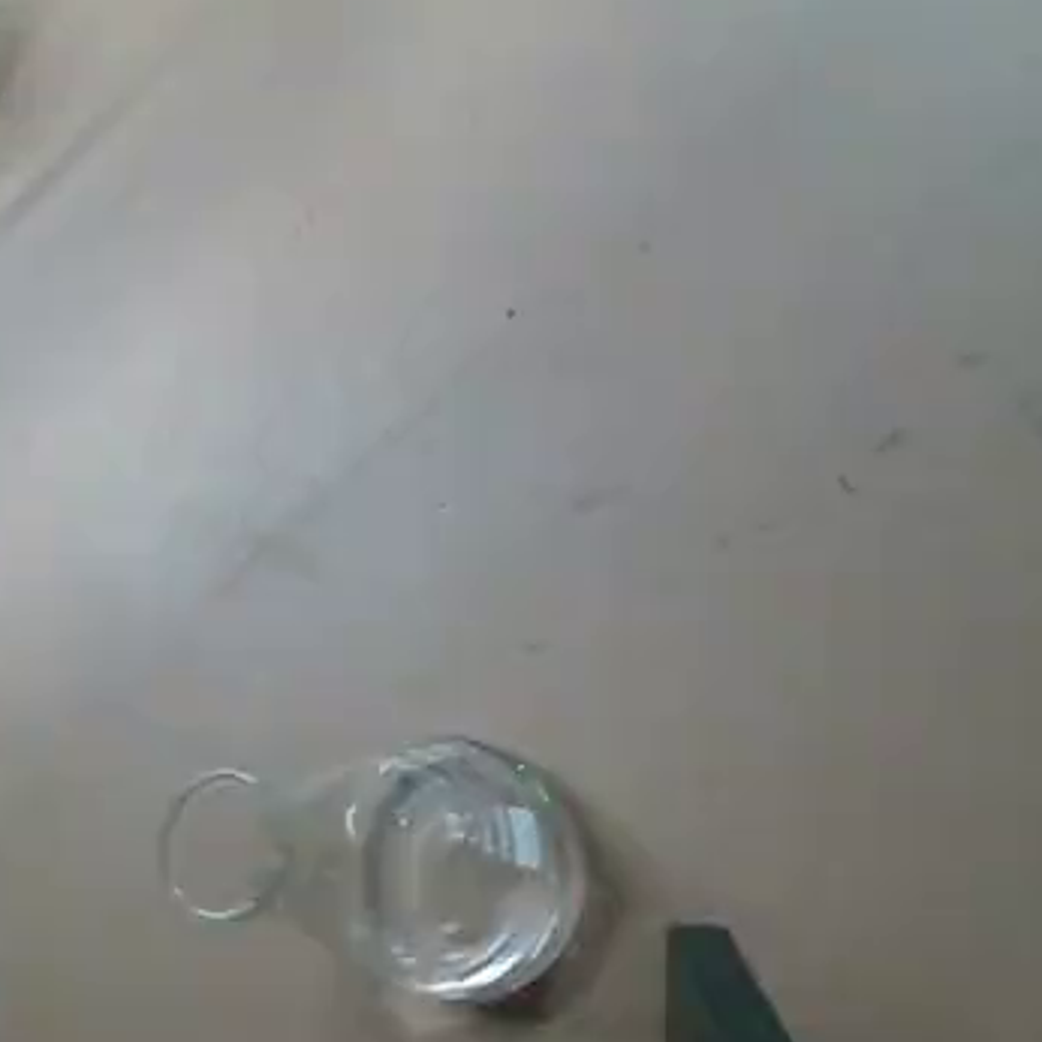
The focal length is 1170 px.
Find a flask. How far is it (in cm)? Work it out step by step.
Position in the image: (441, 874)
Opposite edges: (363, 759), (393, 989)
Size in the image = sqrt((393 - 363)^2 + (989 - 759)^2) = 232 px
Actual size: about 8.0 cm
Depth = focal length * actual size / size in the image = 1170 * 8.0 / 232 = 40.3 cm
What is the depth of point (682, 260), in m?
0.432
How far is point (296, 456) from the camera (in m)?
0.483
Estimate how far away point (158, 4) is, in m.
0.606
